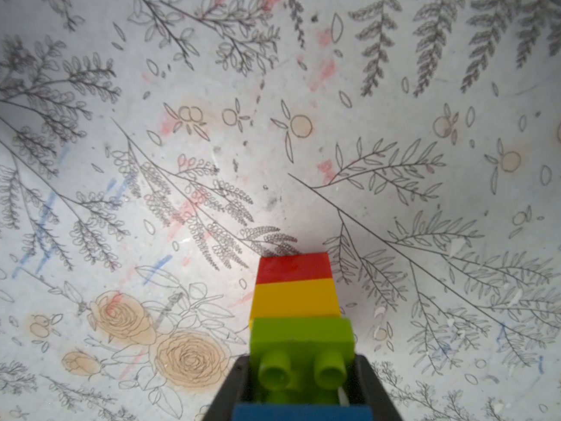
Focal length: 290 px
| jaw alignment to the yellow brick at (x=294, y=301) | left: 0.3 centimetres; up: 1.2 centimetres |
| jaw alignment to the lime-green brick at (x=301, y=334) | left: 0.0 centimetres; up: 1.6 centimetres |
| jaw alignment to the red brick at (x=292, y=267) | left: 0.4 centimetres; up: 1.0 centimetres |
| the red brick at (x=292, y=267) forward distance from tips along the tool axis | 3.7 centimetres |
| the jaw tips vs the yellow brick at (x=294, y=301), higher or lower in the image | lower |
